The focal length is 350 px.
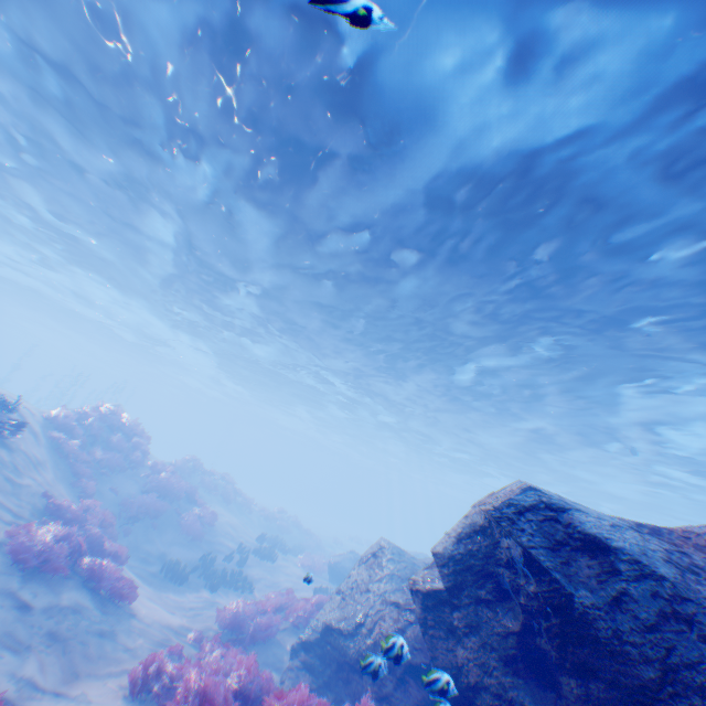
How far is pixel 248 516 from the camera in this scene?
27.3 metres

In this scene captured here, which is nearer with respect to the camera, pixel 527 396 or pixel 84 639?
pixel 84 639

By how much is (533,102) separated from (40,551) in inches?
572

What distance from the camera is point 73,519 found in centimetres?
1057

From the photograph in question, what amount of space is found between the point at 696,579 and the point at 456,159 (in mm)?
9122

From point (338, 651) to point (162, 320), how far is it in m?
30.3

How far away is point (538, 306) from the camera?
42.7 ft

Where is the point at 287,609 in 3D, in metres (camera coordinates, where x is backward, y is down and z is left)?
(-11.96, 8.69, 2.22)

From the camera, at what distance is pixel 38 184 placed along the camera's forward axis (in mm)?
17250

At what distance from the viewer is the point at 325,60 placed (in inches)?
314

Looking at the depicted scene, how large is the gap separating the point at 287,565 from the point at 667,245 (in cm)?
2219

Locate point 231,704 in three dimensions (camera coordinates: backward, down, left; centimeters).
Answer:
(-547, 545, 189)

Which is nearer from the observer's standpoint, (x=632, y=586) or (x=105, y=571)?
(x=632, y=586)

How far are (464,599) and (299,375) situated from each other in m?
28.4

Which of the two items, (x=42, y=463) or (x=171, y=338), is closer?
(x=42, y=463)

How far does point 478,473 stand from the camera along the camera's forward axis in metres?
47.0

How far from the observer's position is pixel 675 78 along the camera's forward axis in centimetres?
633

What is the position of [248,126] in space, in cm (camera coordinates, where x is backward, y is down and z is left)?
(-1022, -656, 302)

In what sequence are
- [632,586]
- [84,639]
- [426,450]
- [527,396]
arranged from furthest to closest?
[426,450], [527,396], [84,639], [632,586]

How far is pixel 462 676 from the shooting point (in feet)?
16.1

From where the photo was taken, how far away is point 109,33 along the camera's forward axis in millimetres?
9102

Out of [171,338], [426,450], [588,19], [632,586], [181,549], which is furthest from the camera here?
[426,450]

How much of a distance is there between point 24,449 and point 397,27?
1590cm
